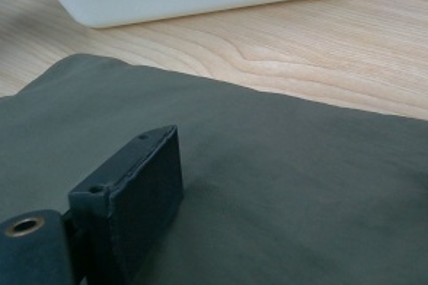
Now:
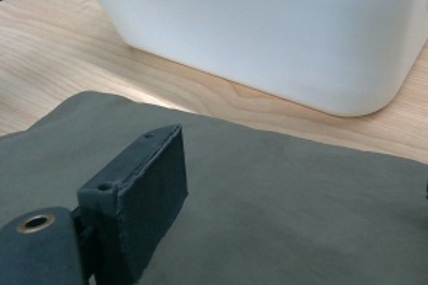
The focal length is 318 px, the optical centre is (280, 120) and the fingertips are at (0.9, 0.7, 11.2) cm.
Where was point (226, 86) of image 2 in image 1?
[229, 48]
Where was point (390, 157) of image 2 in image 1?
[415, 121]
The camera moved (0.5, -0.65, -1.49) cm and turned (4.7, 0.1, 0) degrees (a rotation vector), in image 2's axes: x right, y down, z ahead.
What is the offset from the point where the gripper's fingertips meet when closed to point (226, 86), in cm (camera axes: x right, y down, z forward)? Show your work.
In image 1: (229, 48)
Lens distortion: small
Without the rotation = (229, 48) rotated by (-4.7, -0.1, 0) degrees = (229, 75)
Disparity in y = 75 - 86 = -11 px
Pixels from centre = 75 - 120 = -45 px
Depth = (focal length * move down - pixels from centre * move ahead) / disparity = (318 * (-0.65) - (-45) * (-1.49)) / (-11) = (-206.7 - 67.05) / (-11) = -273.75 / (-11) = 24.9 cm
Right of the camera = (x - centre x) * depth / focal length = (226 - 280) * 24.9 / 318 = -4.2 cm
Down from the camera = (y - centre y) * depth / focal length = (86 - 120) * 24.9 / 318 = -2.7 cm
Offset = (right, down, depth) - fingertips = (-4.2, -2.7, 24.9) - (0.9, 0.7, 11.2) = (-5.1, -3.4, 13.7) cm
Between the fingers? no
